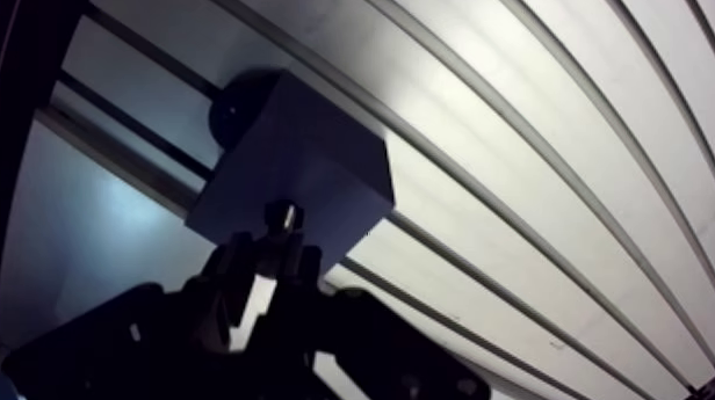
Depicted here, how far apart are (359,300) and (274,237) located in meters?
0.07

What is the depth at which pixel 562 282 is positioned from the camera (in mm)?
328

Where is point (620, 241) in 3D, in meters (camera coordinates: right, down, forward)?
(0.212, 0.033, 0.312)

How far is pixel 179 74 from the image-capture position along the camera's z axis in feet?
0.80

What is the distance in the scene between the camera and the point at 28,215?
0.898ft

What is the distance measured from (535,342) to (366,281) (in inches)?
6.97

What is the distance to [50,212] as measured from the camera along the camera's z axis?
0.895ft

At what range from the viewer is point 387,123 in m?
0.26

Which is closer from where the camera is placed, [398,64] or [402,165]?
[398,64]

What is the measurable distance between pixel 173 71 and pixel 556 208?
267 millimetres

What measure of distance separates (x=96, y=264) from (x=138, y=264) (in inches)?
1.54

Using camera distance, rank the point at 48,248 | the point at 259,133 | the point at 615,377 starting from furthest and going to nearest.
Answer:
the point at 615,377
the point at 48,248
the point at 259,133

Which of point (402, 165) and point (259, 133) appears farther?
point (402, 165)

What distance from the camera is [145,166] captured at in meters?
0.27

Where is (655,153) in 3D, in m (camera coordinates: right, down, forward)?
(0.213, -0.034, 0.266)

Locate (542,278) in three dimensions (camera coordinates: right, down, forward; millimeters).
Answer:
(146, 62, 325)

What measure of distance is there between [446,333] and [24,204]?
13.96 inches

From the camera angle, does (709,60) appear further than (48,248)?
No

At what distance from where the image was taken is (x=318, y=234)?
21.3 cm

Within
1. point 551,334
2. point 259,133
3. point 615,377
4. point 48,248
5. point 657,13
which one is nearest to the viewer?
point 259,133

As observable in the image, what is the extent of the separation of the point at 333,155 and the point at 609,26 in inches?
7.29

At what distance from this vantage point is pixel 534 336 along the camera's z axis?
362 millimetres

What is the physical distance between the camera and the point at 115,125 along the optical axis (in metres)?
0.25
